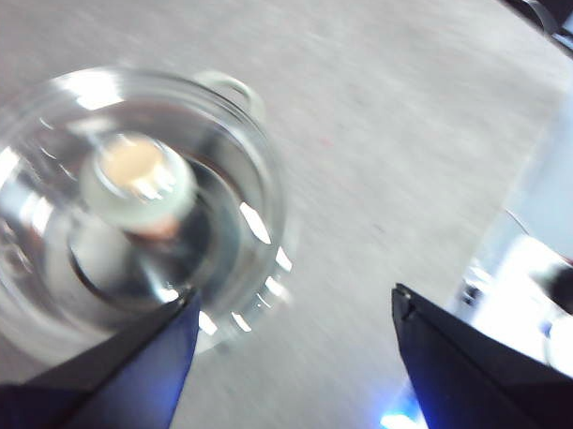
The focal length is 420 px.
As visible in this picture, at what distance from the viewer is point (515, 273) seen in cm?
54.8

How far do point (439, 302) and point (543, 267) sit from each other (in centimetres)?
16.8

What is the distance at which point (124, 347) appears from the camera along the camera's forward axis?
0.304 feet

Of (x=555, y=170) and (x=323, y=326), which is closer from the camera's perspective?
(x=323, y=326)

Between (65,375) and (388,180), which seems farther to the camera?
(388,180)

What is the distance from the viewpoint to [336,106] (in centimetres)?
58.1

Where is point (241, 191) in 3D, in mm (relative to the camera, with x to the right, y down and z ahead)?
(-45, -23, 426)

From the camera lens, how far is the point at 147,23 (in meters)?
0.557

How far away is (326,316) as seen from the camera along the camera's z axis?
1.557ft

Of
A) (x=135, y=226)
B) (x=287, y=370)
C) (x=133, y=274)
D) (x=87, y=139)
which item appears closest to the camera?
(x=135, y=226)

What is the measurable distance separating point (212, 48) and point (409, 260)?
376 mm

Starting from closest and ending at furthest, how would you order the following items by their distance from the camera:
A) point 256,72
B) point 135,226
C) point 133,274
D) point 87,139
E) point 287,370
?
point 135,226, point 87,139, point 133,274, point 287,370, point 256,72

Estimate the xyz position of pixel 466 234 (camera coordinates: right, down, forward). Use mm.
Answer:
(236, 26, 554)

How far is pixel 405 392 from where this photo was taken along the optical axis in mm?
463

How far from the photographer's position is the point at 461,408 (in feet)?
0.292

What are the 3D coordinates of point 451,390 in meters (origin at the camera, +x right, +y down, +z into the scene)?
(0.036, 0.039, 0.093)

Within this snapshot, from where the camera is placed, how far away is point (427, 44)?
0.663m

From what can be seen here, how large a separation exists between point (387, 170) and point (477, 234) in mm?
145

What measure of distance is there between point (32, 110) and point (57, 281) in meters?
0.141

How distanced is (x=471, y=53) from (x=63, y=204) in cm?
62.7

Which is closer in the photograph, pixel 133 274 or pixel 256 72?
pixel 133 274

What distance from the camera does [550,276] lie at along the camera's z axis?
0.555 m

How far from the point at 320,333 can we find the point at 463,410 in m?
0.388
